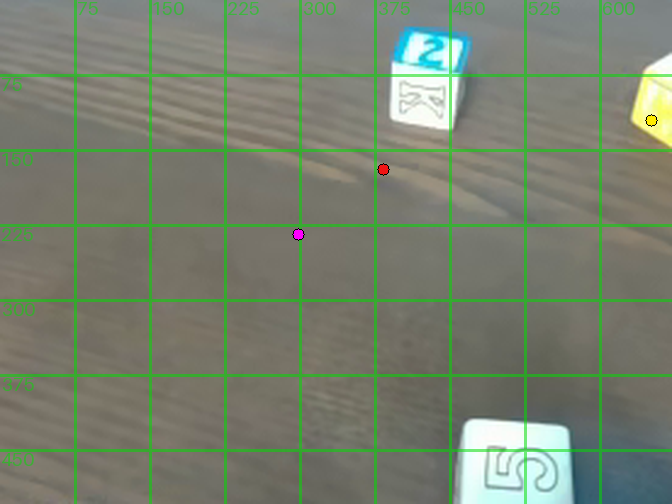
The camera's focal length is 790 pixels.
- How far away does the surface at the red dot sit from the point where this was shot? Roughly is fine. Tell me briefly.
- Estimated at 33 cm.
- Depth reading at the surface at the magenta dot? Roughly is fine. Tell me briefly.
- Roughly 31 cm.
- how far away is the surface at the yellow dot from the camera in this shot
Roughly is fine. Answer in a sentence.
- The depth is 34 cm.
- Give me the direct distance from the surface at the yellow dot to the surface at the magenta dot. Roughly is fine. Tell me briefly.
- About 17 cm apart.
